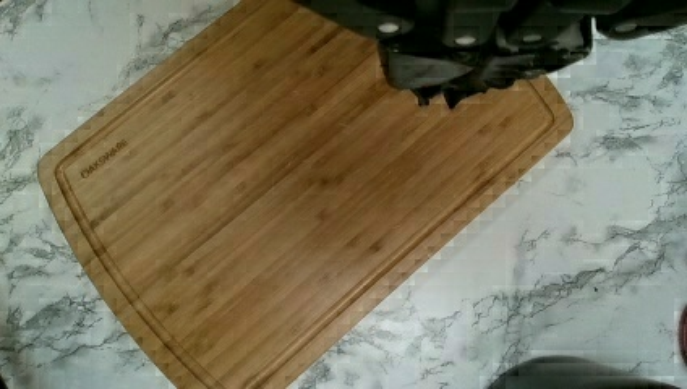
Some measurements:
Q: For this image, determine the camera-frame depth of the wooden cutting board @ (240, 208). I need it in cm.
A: 43.5 cm
